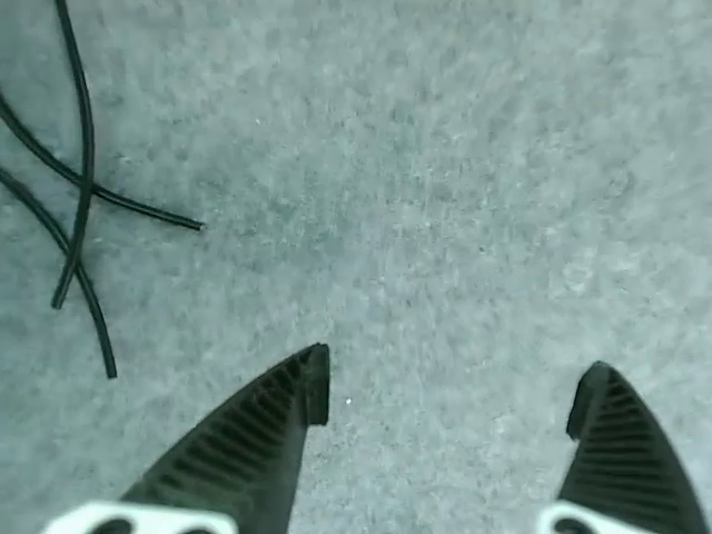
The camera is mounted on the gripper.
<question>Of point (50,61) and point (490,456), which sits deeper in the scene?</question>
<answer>Point (490,456)</answer>
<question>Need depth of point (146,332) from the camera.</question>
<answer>20.6 centimeters</answer>
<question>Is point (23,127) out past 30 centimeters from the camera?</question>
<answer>No</answer>
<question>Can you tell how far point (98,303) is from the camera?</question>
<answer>20.2 centimeters</answer>
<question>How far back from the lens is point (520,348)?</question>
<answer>21.4 centimeters</answer>
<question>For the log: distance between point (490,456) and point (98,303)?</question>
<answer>17.6 centimeters</answer>
